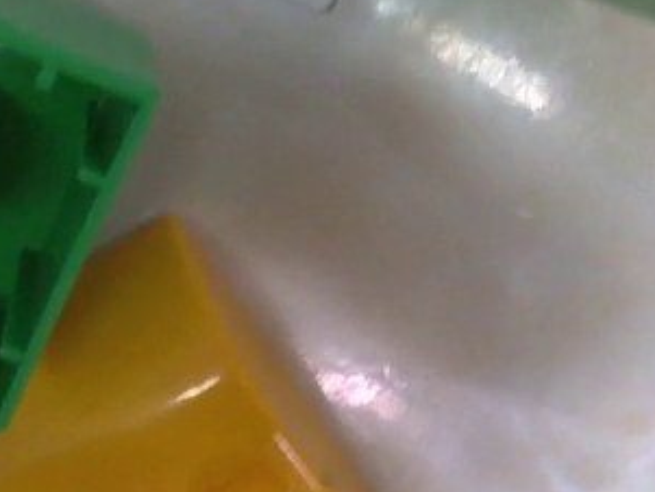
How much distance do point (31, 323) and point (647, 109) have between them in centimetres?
6.8

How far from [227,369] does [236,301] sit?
0.01 metres

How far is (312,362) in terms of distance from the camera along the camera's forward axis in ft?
0.33

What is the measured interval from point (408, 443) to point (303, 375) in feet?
0.06

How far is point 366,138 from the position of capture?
89mm

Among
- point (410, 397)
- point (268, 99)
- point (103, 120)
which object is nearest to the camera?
point (103, 120)

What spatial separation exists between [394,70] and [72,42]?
0.04m

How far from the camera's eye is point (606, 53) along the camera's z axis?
91 mm

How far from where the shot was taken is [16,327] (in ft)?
0.22

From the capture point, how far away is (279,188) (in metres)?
0.09

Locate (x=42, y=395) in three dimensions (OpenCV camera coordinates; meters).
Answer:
(-0.027, 0.014, 0.079)

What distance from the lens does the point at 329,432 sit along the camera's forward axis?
4.13 inches

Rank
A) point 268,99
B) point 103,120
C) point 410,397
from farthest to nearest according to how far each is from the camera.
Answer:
point 410,397, point 268,99, point 103,120

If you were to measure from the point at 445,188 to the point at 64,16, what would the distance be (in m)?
0.04

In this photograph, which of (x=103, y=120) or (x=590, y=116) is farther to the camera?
(x=590, y=116)

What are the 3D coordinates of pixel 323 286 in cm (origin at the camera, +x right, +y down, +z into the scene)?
(-0.1, 0.4, 9.6)

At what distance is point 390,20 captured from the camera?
84 millimetres

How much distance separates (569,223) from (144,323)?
0.05m

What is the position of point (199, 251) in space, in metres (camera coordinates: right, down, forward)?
(-0.013, 0.001, 0.088)

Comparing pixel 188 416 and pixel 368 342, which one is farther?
pixel 368 342

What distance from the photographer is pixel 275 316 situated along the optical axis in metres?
0.10

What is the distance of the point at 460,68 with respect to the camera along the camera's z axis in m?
0.09

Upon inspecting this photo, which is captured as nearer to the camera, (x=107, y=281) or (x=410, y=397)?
(x=107, y=281)
